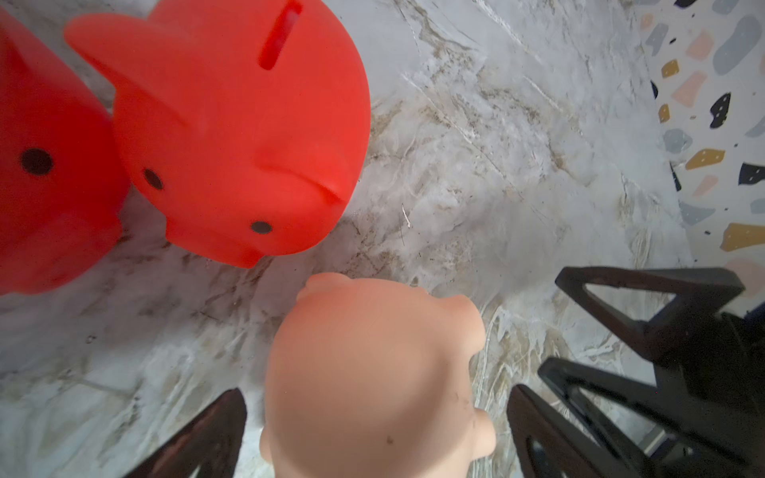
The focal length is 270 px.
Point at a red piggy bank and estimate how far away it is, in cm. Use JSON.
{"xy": [237, 78], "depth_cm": 8.6}
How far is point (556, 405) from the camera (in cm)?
26.8
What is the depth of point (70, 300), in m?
0.139
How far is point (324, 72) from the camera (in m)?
0.101
